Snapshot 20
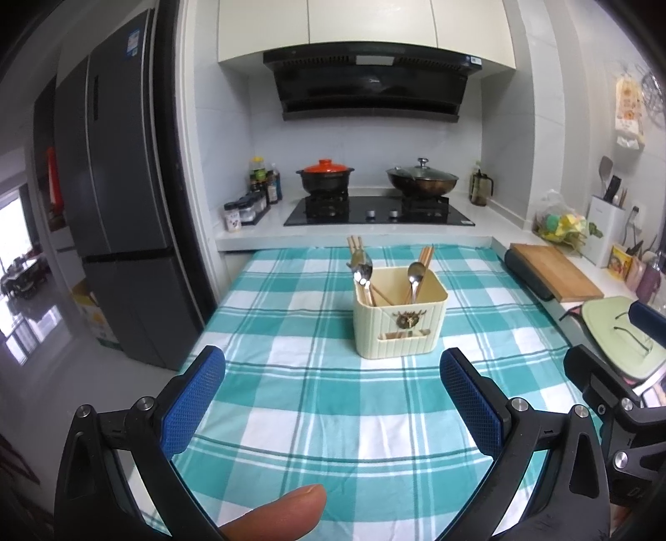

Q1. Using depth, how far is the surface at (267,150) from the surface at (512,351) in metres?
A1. 1.337m

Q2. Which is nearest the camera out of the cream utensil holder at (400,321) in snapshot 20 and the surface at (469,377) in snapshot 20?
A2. the surface at (469,377) in snapshot 20

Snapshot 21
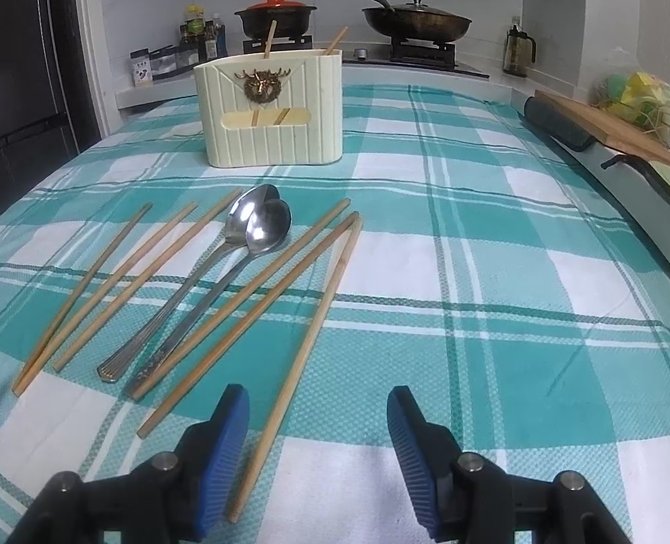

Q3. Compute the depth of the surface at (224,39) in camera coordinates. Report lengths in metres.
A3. 1.089m

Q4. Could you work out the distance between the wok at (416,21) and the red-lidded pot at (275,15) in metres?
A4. 0.386m

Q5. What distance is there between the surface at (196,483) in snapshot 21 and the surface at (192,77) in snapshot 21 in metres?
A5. 0.931m

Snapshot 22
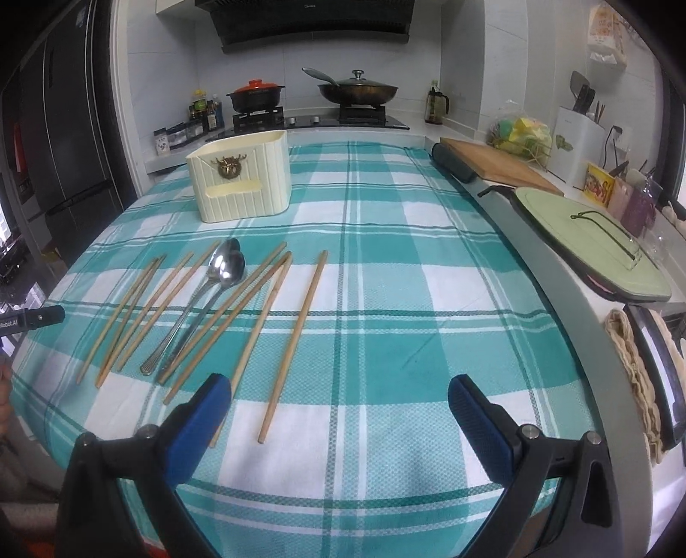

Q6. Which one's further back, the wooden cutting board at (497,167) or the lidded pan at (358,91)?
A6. the lidded pan

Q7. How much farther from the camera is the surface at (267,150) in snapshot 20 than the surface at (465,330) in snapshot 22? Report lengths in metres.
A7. 0.974m

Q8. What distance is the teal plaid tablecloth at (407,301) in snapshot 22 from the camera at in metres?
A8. 0.264m

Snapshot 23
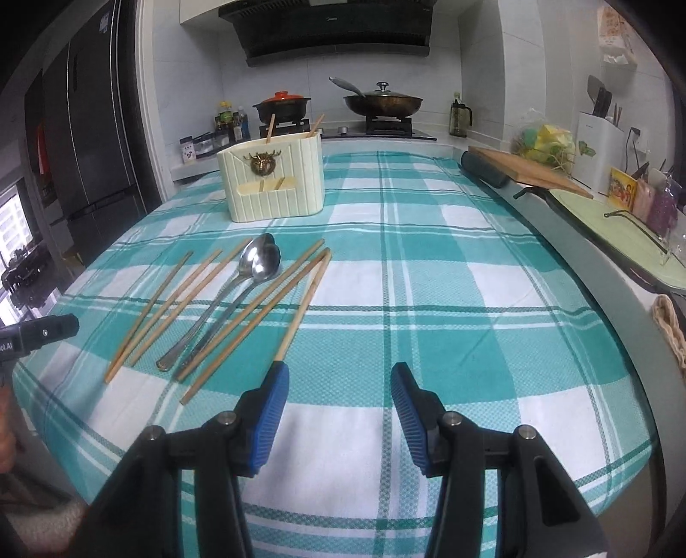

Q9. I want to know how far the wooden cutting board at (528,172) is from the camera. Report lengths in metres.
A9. 0.359m

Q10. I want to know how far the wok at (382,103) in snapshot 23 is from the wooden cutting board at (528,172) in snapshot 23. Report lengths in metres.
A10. 0.625m

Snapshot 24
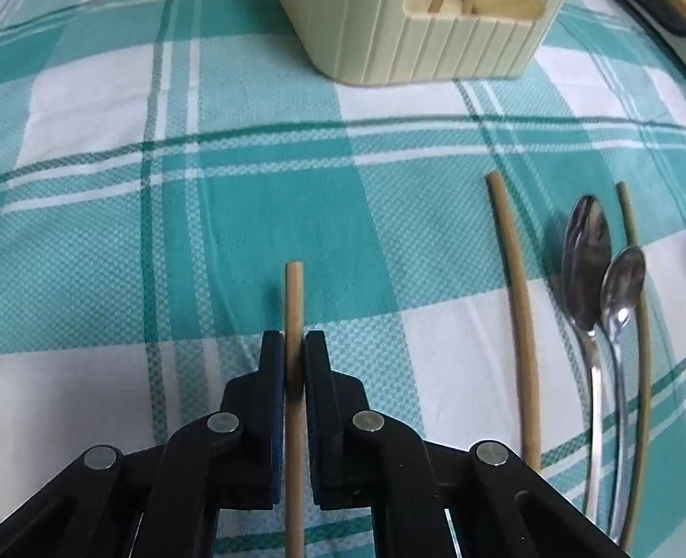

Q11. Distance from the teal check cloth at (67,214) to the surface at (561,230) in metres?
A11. 0.236m

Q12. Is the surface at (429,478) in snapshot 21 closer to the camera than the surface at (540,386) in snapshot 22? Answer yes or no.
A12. yes

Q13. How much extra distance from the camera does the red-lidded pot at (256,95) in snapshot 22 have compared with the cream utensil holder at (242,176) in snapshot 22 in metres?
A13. 0.407m

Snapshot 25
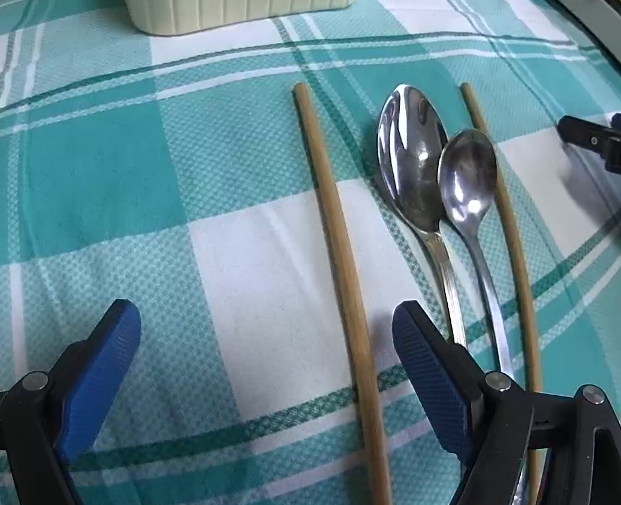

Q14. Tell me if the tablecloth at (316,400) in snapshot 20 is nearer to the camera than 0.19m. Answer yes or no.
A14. no

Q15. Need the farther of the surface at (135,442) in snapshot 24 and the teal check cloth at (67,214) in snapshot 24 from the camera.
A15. the teal check cloth at (67,214) in snapshot 24

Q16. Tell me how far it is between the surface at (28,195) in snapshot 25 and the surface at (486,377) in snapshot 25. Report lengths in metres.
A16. 0.173m

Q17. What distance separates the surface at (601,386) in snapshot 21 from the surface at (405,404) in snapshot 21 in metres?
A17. 0.148m

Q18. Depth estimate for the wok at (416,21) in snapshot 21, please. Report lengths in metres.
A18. 0.745m

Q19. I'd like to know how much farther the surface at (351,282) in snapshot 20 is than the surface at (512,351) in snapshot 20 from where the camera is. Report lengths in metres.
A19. 0.264m

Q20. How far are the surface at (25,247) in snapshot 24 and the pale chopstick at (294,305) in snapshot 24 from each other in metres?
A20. 0.123m

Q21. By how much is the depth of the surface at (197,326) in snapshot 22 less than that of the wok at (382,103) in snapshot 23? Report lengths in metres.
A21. 0.501m

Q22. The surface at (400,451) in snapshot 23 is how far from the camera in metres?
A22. 0.132m

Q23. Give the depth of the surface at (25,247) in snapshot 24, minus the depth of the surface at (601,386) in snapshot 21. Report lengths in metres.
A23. -0.023m

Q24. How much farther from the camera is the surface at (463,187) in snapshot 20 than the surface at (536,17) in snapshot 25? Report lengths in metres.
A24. 0.942m

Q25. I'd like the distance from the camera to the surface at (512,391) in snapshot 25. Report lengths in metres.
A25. 0.076m

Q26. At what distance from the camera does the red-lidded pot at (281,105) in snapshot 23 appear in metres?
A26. 0.809m

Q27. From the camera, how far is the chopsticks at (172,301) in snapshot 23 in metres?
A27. 0.254m

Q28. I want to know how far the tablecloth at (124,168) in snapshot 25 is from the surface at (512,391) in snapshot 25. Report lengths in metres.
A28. 0.153m

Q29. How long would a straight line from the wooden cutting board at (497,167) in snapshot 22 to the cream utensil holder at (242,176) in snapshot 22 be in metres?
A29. 0.464m

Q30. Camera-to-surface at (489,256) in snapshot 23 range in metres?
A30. 0.282m

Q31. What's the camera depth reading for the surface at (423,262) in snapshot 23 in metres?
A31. 0.278m

